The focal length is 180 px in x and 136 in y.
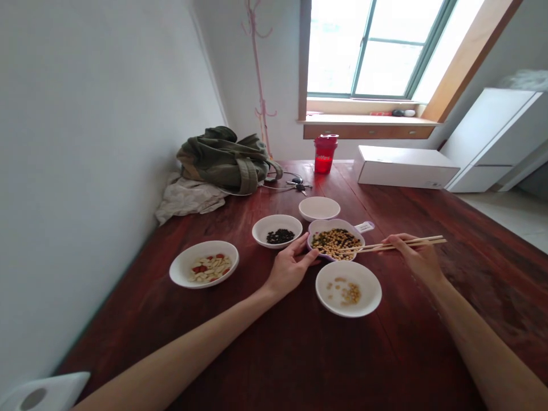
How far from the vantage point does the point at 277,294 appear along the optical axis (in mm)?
318

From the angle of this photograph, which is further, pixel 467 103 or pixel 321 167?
pixel 467 103

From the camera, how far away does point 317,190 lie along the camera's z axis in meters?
0.68

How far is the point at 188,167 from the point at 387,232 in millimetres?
656

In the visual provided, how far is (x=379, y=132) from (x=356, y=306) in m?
2.23

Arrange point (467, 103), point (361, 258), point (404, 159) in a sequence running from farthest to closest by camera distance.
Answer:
point (467, 103) > point (404, 159) > point (361, 258)

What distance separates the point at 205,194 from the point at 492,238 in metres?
0.85

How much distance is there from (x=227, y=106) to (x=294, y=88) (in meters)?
0.55

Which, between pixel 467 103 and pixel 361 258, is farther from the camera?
pixel 467 103

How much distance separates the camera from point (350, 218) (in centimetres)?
51.9

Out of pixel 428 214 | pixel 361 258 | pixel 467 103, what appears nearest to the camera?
pixel 361 258

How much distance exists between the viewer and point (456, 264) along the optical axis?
363 millimetres

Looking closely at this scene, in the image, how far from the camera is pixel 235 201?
0.64m

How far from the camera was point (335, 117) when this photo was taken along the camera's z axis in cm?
171.6

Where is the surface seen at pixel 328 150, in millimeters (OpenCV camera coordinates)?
(219, -292, 685)

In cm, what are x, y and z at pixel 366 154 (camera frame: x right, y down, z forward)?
(36.4, -27.1, 65.4)

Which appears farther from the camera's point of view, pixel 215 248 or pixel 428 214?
pixel 428 214

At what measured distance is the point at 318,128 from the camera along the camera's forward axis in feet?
5.84

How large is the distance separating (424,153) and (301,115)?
1.30 m

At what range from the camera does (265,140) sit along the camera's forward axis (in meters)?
1.67

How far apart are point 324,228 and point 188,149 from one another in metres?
0.53

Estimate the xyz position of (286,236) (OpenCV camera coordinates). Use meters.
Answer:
(0.035, 0.108, 0.479)

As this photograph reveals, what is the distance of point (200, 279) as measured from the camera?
0.40 meters
